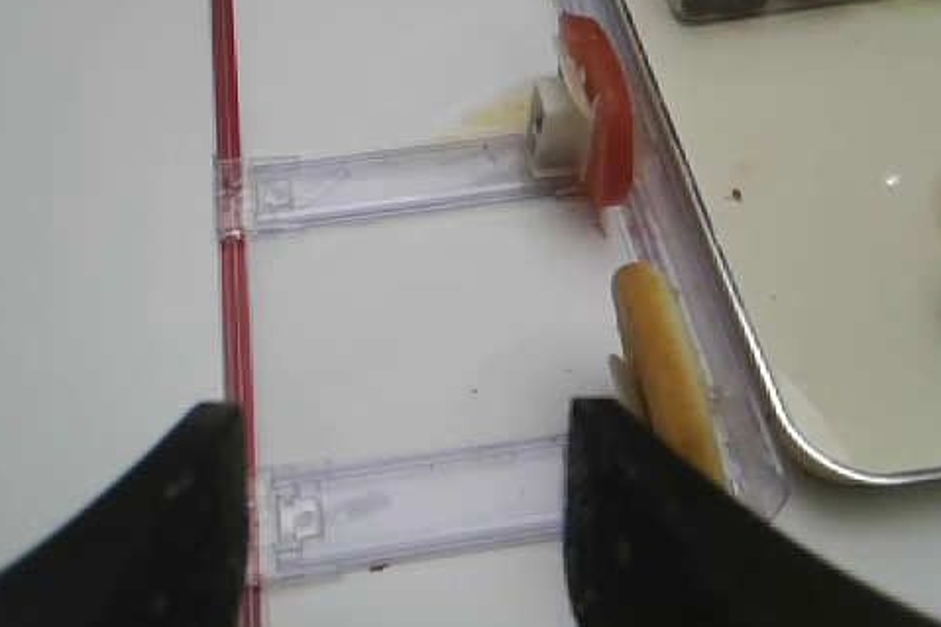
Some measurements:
Operator: Which way is the tomato slice seen at (609, 164) from the fingertips, left or right, and how far?
[a] 8 centimeters to the left
[b] 8 centimeters to the right
Robot: [b]
